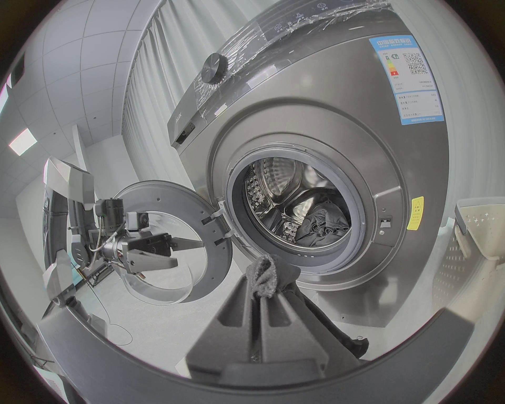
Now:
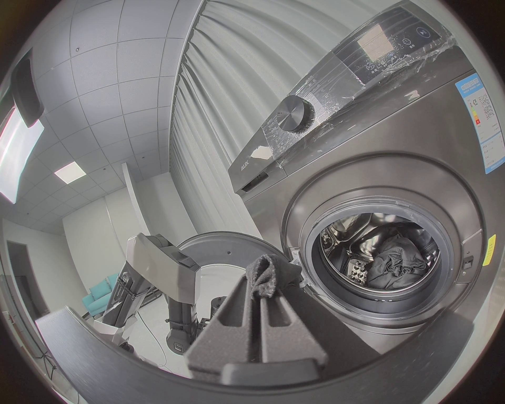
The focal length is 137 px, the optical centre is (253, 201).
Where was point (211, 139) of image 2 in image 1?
[167, 98]
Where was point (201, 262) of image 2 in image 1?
[134, 210]
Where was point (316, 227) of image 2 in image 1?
[232, 173]
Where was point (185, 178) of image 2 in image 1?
[137, 141]
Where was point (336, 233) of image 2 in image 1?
[271, 195]
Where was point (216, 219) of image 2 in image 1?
hidden
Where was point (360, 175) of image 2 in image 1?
[264, 121]
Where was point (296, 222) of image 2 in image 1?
[219, 172]
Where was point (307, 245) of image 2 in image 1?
[228, 193]
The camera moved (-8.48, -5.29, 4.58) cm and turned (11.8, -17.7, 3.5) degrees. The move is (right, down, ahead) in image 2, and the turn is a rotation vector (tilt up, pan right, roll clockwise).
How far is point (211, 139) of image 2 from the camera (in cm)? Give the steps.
In image 1: (167, 98)
Lens distortion: too large to triangulate
Depth: about 139.7 cm
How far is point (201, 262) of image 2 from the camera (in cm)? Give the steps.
In image 1: (134, 210)
Lens distortion: too large to triangulate
Depth: about 35.3 cm
